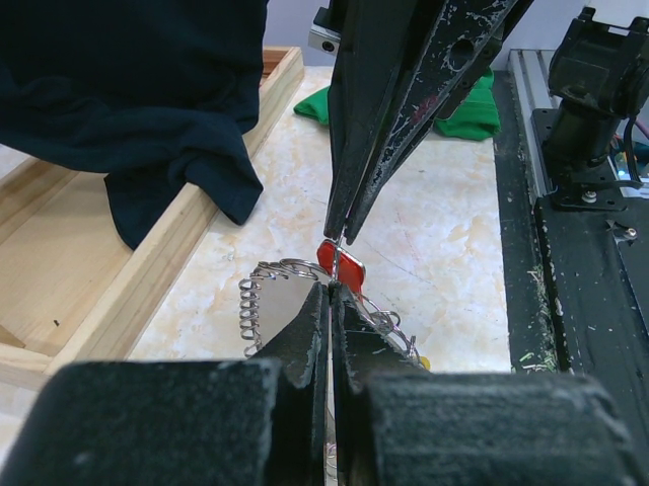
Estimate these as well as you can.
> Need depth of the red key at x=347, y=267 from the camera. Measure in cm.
16.6cm
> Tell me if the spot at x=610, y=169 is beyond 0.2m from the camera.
Yes
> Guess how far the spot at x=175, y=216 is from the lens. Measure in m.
0.372m
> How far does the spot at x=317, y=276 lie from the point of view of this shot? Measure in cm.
16.2cm
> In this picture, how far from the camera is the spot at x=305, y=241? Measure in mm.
409mm
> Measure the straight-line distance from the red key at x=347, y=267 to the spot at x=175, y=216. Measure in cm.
25.9cm
